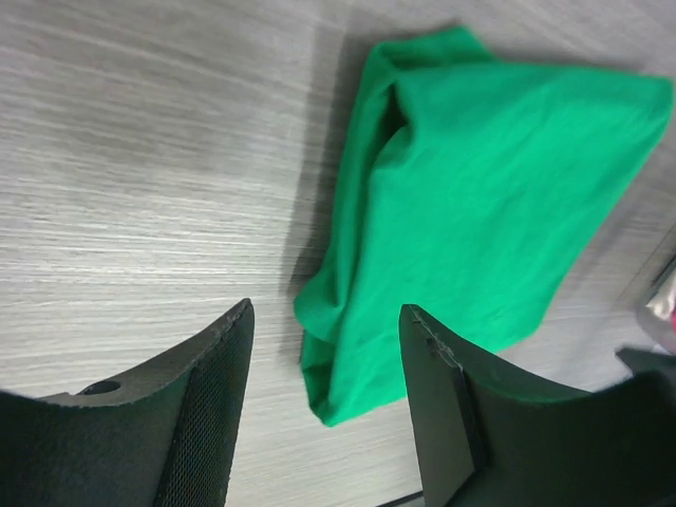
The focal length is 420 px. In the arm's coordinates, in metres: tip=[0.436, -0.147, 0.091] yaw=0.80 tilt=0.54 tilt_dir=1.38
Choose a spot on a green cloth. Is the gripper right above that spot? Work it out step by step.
Green cloth: pixel (487, 166)
Where the gripper would land: (262, 217)
Gap right in the picture ≈ 0.106 m
Gap up in the picture ≈ 0.022 m
Picture right, in the arm's axes = (cos(yaw), sin(yaw)) = (cos(0.80), sin(0.80)) = (0.697, 0.717)
Picture up, in the arm's axes = (-sin(yaw), cos(yaw)) = (-0.717, 0.697)
Move = gap right × picture right + gap up × picture up = 0.106 × (0.697, 0.717) + 0.022 × (-0.717, 0.697) = (0.058, 0.091) m
Goal = tip + move = (0.436, -0.147) + (0.058, 0.091) = (0.494, -0.056) m
Length of the move = √(0.058² + 0.091²) = 0.108 m
Lined up (within 0.02 m)? 0.108 ≥ 0.02, so no
